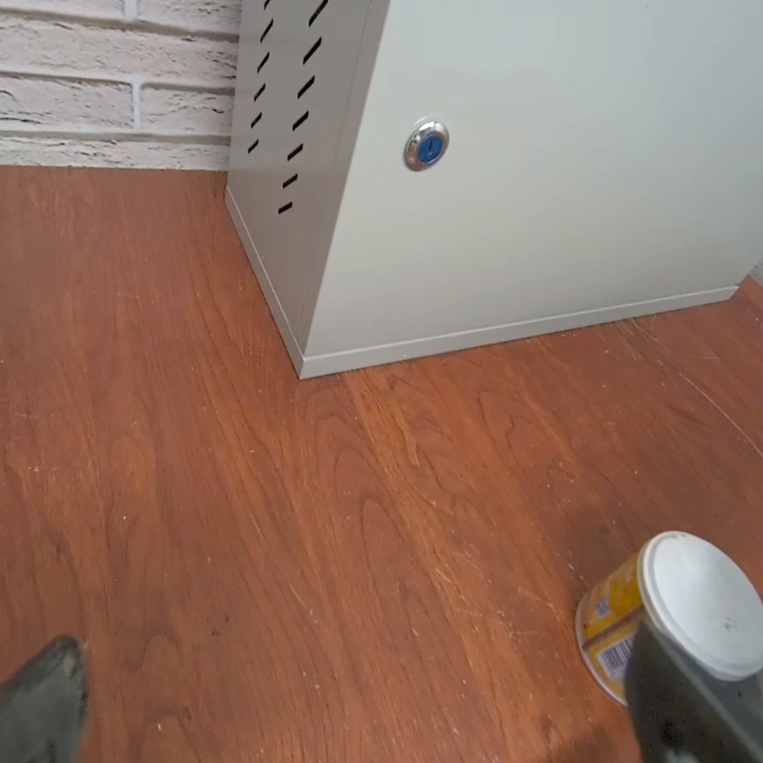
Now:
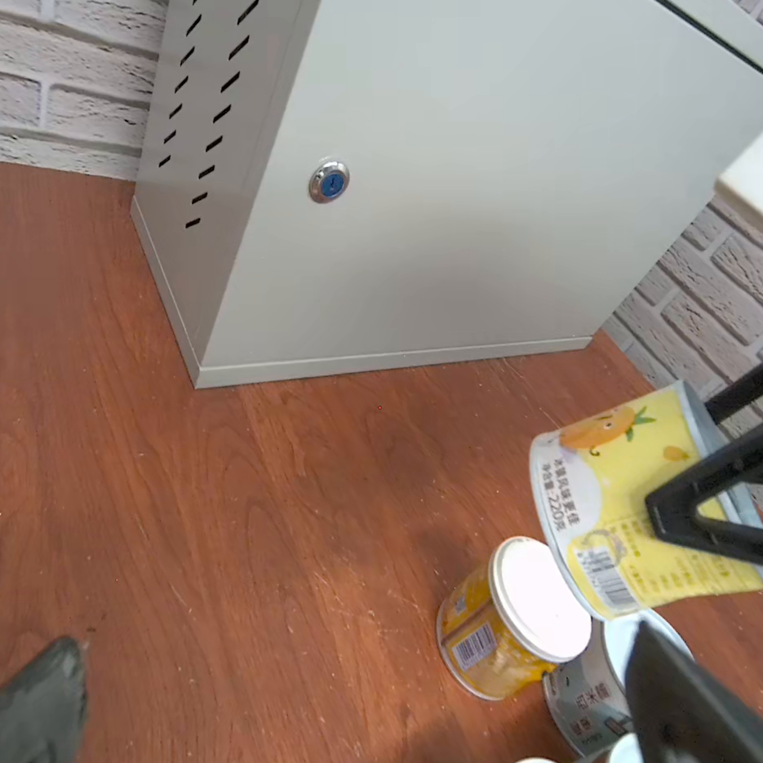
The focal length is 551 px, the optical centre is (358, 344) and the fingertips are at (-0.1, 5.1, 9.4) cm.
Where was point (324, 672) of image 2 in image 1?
[454, 678]
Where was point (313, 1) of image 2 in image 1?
out of view
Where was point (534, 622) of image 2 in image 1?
[697, 633]
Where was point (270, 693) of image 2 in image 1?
[398, 700]
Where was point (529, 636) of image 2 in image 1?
[692, 650]
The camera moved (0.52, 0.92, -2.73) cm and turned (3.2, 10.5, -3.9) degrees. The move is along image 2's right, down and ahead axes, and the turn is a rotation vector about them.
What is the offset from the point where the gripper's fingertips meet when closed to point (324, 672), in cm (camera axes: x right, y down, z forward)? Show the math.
In image 1: (454, 678)
Lens distortion: small
Without the rotation = (454, 678) rotated by (-3.2, -10.5, 3.9) degrees = (329, 720)
Disparity in y = 720 - 672 = 48 px
Pixels from centre = 720 - 344 = 376 px
Depth = (focal length × move down - pixels from centre × move ahead) / disparity = (551 × 0.92 - 376 × (-2.73)) / 48 = (506.92 - (-1026.48)) / 48 = 1533.4 / 48 = 31.9 cm
Right of the camera ≈ -2.0 cm
Down from the camera ≈ 17.7 cm
From the fingertips = (right, down, depth) - fingertips = (-2.0, 17.7, 31.9) - (-0.1, 5.1, 9.4) = (-1.9, 12.6, 22.5) cm
If I closed now, would that point be between the fingertips? no
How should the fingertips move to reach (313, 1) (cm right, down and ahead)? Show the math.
In image 1: out of view, so can't triangulate
Estimated depth ≈ 26.5 cm
Right of the camera ≈ -2.2 cm
Down from the camera ≈ -15.5 cm
From the fingertips = (right, down, depth) - fingertips = (-2.2, -15.5, 26.5) - (-0.1, 5.1, 9.4) = (-2.1, -20.6, 17.1) cm
If I closed now, would that point be between the fingertips? no
